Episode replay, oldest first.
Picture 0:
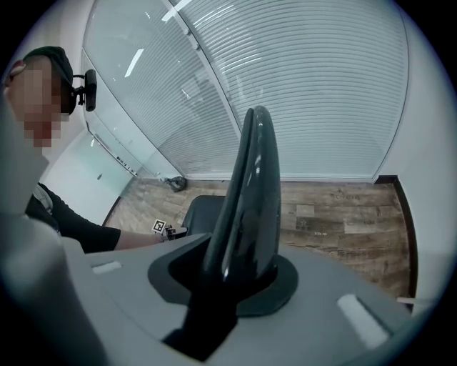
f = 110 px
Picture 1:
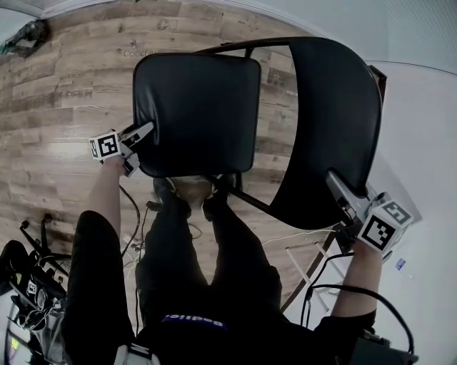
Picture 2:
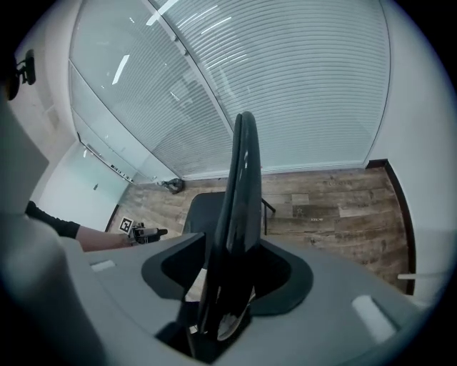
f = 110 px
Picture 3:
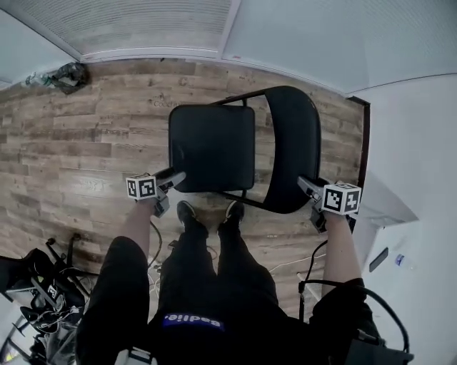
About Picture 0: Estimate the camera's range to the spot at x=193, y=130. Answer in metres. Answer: 0.82 m.
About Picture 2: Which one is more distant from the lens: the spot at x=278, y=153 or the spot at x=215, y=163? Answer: The spot at x=215, y=163.
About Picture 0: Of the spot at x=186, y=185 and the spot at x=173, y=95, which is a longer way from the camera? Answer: The spot at x=186, y=185.
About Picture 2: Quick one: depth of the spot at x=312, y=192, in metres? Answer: 0.72 m.
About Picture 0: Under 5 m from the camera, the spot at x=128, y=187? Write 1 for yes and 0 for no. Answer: 1
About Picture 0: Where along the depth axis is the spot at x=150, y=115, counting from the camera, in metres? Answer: 0.80 m.
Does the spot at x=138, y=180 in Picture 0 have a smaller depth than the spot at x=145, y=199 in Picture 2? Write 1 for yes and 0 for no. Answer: 0
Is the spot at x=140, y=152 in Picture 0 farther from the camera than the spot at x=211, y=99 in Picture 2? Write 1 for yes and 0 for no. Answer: 1
